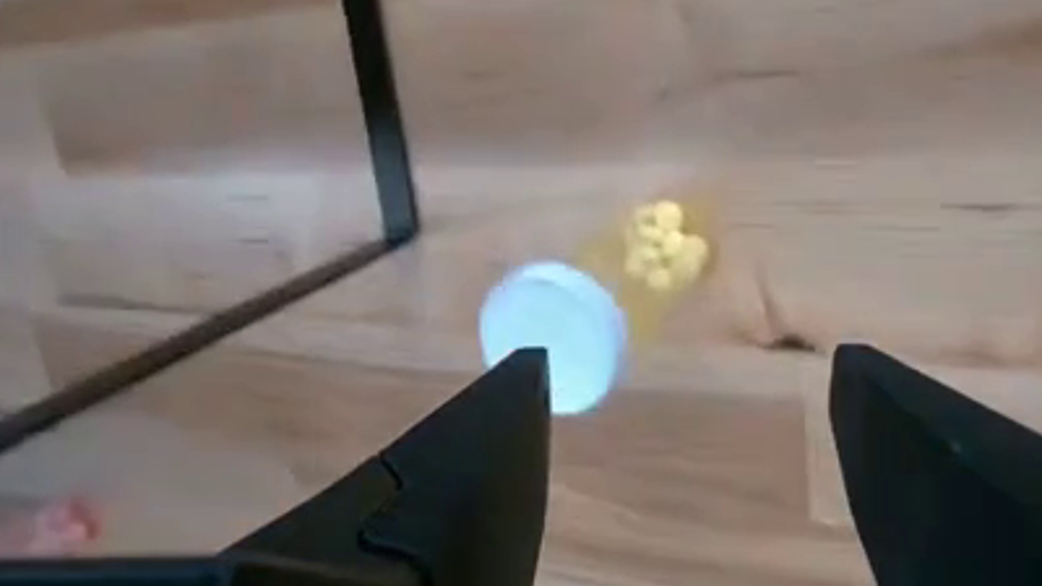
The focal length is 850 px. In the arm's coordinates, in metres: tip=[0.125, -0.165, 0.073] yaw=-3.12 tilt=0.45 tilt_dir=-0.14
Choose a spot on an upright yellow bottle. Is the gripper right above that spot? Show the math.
Upright yellow bottle: pixel (603, 298)
Spot straight below the gripper: (845, 220)
Error right in the picture: about -0.028 m
Error up in the picture: about -0.002 m
Picture right, in the arm's axes = (cos(yaw), sin(yaw)) = (cos(-3.12), sin(-3.12)) = (-1.000, -0.022)
Picture up, in the arm's axes = (-sin(yaw), cos(yaw)) = (0.022, -1.000)
Move = error right * picture right + error up * picture up = -0.028 * (-1.000, -0.022) + (-0.002) * (0.022, -1.000) = (0.028, 0.003) m
New position = tip + move = (0.125, -0.165) + (0.028, 0.003) = (0.153, -0.162) m
Distance to move = sqrt(0.028^2 + 0.003^2) = 0.028 m
Lined up (within 0.02 m)? 0.028 >= 0.02, so no
